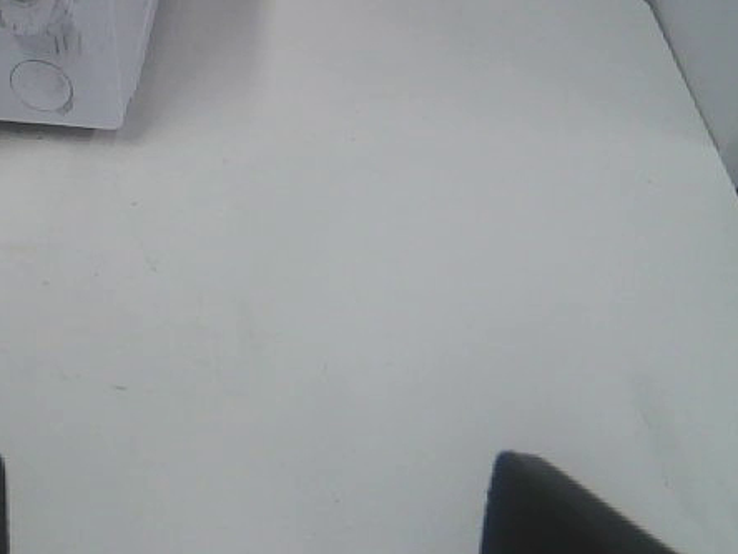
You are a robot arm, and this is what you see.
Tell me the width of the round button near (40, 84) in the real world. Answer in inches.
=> Around 1.5 inches across.
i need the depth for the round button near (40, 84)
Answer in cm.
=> The depth is 49.3 centimeters.
